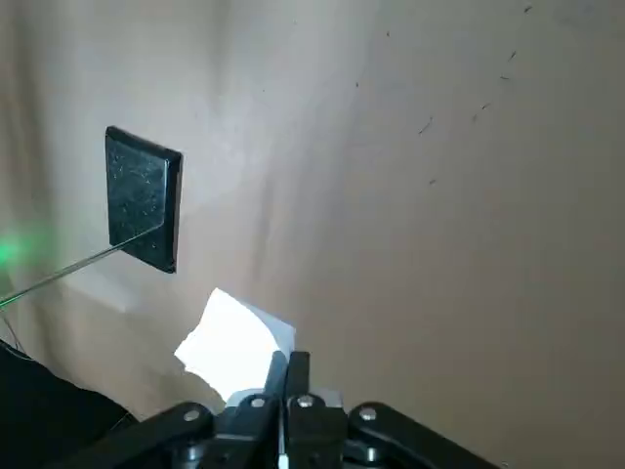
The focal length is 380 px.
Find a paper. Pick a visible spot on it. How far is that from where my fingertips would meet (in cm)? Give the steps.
Where the fingertips would meet: at (293, 368), depth ≈ 15.6 cm
Paper: at (235, 339), depth ≈ 17.3 cm
Ahead = object depth − fingertip depth = 17.3 − 15.6 = 1.7 cm
Right of the fingertips ≈ -2.7 cm
Down from the fingertips ≈ -0.7 cm
Straight-line distance = √(ahead² + right² + down²) = √(1.7² + (-2.7)² + (-0.7)²) = 3.3 cm
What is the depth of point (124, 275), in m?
0.69
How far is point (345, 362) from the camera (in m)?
0.56
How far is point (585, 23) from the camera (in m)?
0.31
